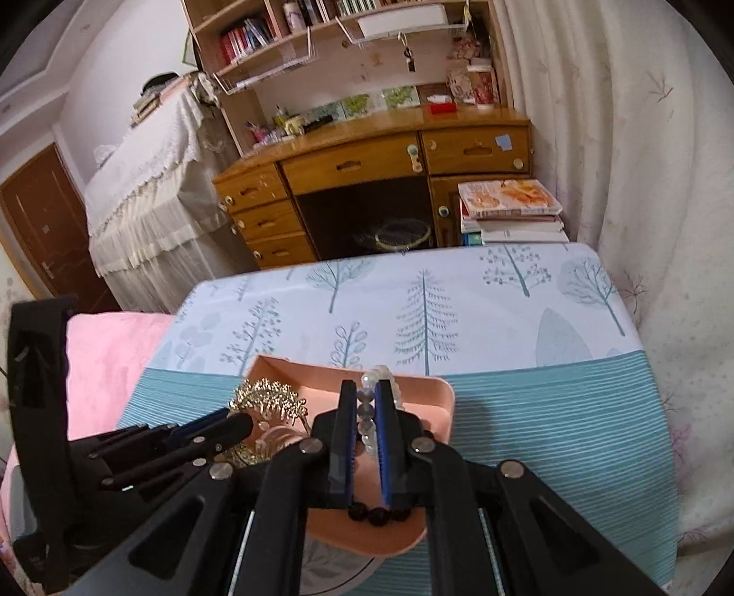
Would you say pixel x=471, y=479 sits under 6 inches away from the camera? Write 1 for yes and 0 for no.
1

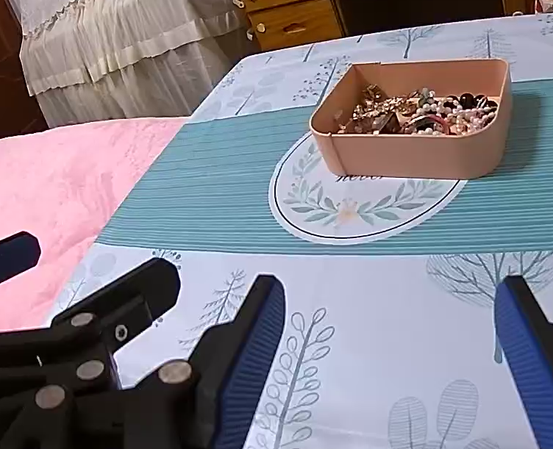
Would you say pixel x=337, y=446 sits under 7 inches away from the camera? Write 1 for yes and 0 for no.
0

